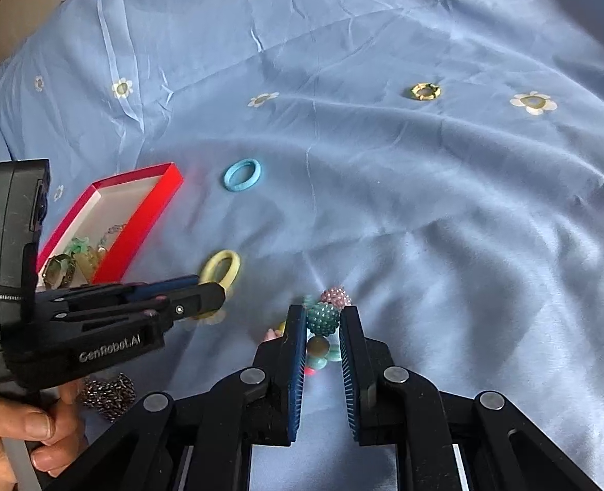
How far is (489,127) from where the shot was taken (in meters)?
0.191

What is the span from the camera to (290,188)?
250mm

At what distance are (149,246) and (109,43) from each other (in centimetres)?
50.1

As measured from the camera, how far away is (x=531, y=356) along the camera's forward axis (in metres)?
0.101

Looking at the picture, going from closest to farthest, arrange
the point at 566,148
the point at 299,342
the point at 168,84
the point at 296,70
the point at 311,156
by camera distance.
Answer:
the point at 299,342 → the point at 566,148 → the point at 311,156 → the point at 296,70 → the point at 168,84

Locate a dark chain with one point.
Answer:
(108, 392)

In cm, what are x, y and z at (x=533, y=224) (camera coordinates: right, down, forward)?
(12.9, -1.1, 14.3)

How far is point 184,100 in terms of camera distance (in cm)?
48.4

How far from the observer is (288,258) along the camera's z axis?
206 millimetres

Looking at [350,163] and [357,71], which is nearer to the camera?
[350,163]

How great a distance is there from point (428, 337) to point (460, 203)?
8.7 cm

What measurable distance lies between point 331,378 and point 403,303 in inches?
2.02

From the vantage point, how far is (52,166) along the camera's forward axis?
0.613 m

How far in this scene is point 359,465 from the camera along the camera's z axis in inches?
4.07

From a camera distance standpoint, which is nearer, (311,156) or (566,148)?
(566,148)

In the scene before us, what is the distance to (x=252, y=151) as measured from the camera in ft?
0.985

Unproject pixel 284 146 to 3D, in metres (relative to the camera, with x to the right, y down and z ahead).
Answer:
(-0.017, -0.090, 0.280)

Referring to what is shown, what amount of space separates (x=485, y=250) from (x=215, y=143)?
30.5 centimetres
